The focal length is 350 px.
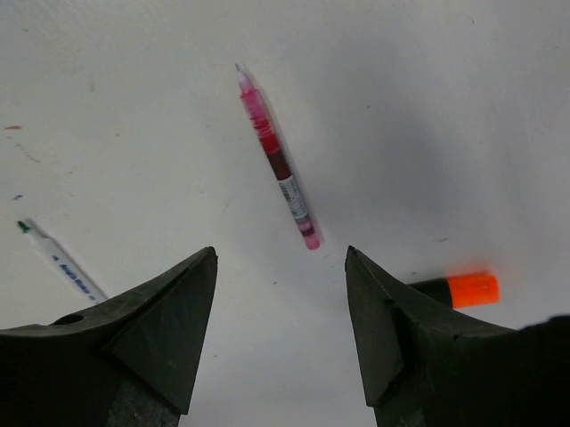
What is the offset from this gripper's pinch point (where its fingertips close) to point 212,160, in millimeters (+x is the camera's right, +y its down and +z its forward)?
(-41, -49, 56)

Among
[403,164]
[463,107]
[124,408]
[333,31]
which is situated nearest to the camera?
[124,408]

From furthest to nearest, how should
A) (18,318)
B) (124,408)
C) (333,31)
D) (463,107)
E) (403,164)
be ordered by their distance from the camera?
(18,318) > (403,164) > (463,107) > (333,31) > (124,408)

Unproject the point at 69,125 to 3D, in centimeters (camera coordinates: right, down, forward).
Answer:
(-12.5, -4.8, 19.4)

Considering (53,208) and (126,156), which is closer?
(126,156)

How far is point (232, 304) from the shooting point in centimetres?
29.1

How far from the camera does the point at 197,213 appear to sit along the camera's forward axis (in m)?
0.231

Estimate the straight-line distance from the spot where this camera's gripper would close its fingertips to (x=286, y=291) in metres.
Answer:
0.137

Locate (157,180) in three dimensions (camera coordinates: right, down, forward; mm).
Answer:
(-83, -20, 215)

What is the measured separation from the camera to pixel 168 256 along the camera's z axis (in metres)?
0.257

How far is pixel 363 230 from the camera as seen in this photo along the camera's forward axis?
0.777ft

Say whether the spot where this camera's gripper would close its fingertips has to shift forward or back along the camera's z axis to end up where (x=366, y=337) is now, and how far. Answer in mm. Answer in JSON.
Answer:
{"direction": "back", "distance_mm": 42}

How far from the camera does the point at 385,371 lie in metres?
0.085

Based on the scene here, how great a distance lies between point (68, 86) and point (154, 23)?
2.38 inches

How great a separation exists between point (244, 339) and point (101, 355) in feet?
0.912

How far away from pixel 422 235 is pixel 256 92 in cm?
14.5

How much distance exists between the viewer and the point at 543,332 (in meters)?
0.036

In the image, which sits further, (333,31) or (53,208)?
(53,208)

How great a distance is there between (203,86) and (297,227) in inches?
4.18

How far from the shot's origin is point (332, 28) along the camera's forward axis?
0.161m

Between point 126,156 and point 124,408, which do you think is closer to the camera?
point 124,408

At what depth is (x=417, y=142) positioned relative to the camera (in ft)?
0.640

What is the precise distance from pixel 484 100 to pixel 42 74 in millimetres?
227

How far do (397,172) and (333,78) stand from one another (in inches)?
2.69

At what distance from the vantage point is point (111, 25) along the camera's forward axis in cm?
16.2

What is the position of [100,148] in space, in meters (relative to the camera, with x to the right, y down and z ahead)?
(-0.112, -0.037, 0.203)

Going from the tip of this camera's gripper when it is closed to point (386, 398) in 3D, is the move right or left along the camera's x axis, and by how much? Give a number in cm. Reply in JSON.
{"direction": "right", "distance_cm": 2.8}
